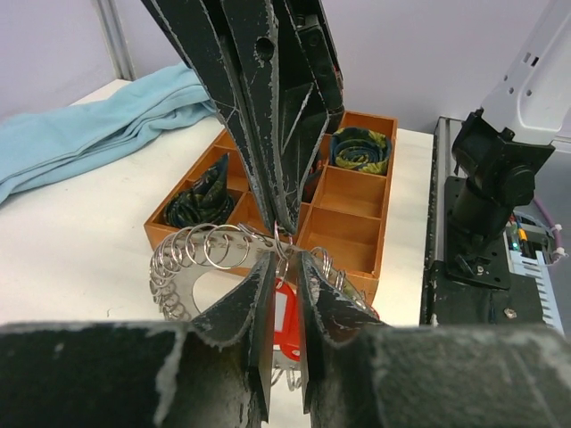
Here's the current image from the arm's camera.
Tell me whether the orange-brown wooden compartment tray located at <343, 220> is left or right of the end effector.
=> Right, judging by the image.
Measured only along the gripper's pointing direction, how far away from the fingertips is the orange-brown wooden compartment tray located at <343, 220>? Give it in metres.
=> 0.176 m or so.
